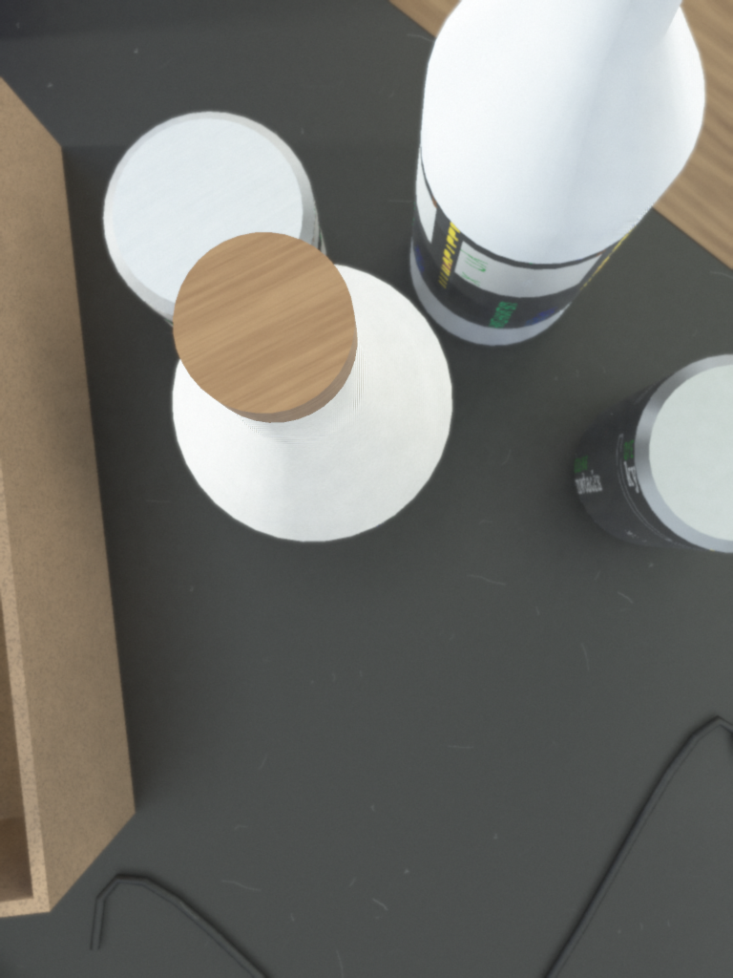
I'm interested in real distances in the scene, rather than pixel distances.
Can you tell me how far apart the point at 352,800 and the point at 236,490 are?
0.795ft

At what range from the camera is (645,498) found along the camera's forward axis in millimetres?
356

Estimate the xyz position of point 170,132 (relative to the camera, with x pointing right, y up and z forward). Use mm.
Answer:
(-68, 124, 371)

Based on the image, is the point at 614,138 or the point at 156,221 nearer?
the point at 614,138

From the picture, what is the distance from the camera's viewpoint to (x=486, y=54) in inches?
10.28

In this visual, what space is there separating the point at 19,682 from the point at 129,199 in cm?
16.8

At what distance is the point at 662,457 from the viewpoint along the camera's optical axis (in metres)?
0.352

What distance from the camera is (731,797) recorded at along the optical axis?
469 millimetres

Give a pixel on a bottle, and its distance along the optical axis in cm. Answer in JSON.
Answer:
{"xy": [290, 370], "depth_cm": 17.6}

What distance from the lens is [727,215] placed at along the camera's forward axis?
3.910 ft

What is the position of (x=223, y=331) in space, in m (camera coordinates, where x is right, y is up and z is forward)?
(-0.023, 0.026, 0.176)

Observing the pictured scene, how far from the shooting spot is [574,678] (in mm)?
472

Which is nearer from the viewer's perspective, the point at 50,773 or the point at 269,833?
the point at 50,773

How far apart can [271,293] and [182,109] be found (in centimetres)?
34.4

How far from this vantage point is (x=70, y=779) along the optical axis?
1.281ft

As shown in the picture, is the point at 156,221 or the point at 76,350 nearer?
the point at 156,221

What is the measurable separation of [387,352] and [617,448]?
15.7cm

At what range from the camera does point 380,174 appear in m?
0.480
